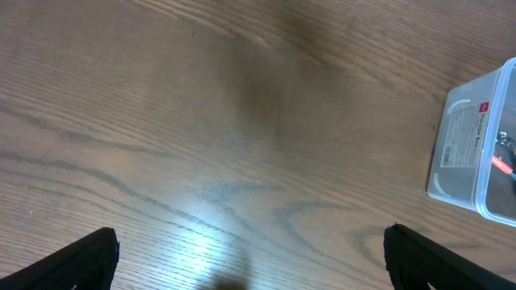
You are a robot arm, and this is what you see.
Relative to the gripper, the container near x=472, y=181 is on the right.
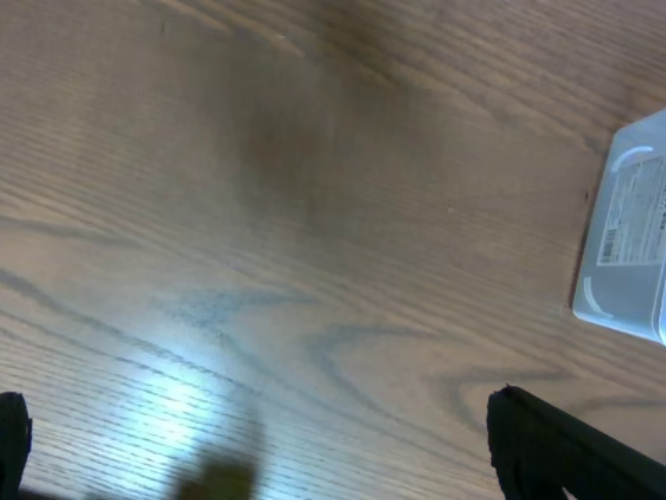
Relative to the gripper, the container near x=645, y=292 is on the right.
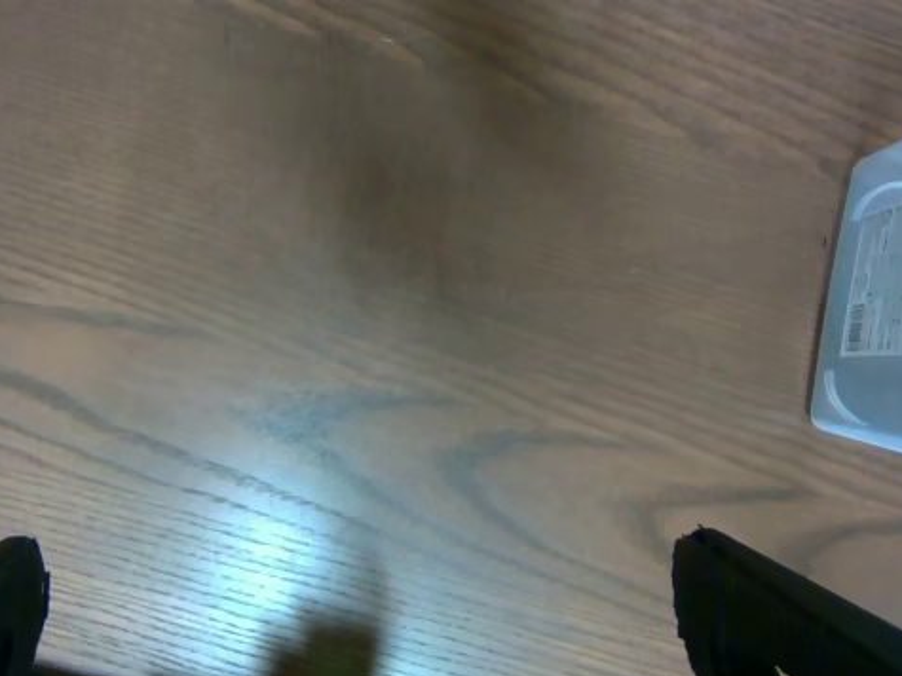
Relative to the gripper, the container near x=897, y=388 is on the right.
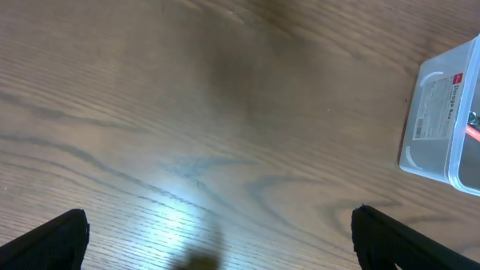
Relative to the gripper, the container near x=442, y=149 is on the right.
